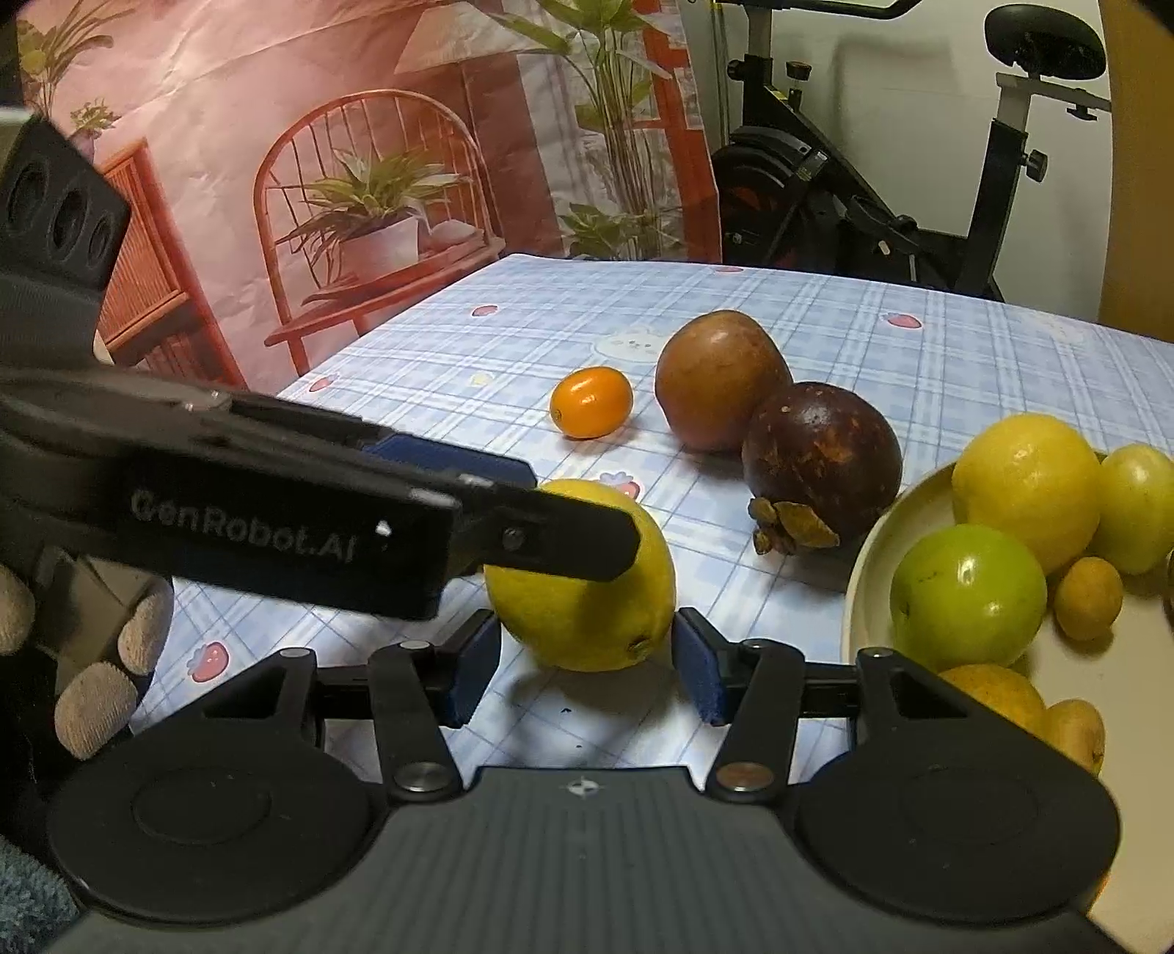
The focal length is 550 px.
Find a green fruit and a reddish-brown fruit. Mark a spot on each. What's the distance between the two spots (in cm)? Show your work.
Green fruit: at (968, 597), depth ≈ 11.2 cm
Reddish-brown fruit: at (719, 365), depth ≈ 21.3 cm
Gap in the image plane ≈ 8.8 cm
Depth gap = 21.3 - 11.2 = 10.1 cm
Total distance = √(gap in the image plane² + depth gap²) = √(8.8² + 10.1²) = 13.4 cm
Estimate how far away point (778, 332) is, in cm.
33.6
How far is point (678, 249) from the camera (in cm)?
110.6
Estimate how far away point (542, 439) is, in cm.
29.0
